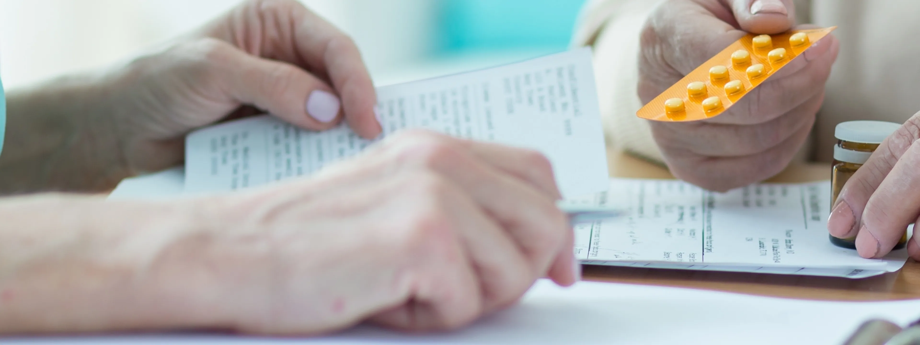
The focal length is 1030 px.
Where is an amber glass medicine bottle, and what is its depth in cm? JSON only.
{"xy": [855, 158], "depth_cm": 42.9}
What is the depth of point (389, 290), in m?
0.300
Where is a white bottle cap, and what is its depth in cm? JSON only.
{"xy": [865, 131], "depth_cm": 42.6}
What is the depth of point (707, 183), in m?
0.511
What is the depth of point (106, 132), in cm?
56.7
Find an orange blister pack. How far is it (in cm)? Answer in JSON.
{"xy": [730, 76], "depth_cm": 42.7}
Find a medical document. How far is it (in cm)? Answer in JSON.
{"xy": [439, 107], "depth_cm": 51.6}
